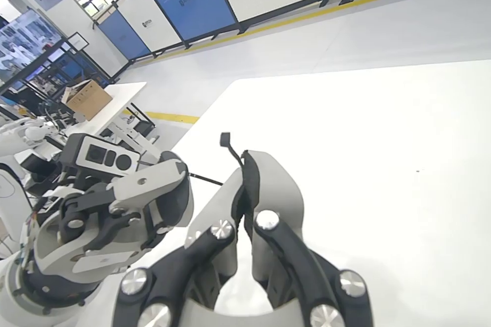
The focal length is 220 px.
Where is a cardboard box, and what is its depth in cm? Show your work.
Position in the image: (85, 98)
Edges: (72, 110), (98, 84)
Span in the image = √((98 - 72)² + (110 - 84)²) = 37 px
Physical span ≈ 21.9 cm
Distance = focal length · physical span / span in the image = 220 · 21.9 / 37 = 130.2 cm
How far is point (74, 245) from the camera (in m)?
0.154
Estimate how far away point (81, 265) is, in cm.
16.1
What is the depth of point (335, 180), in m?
0.333
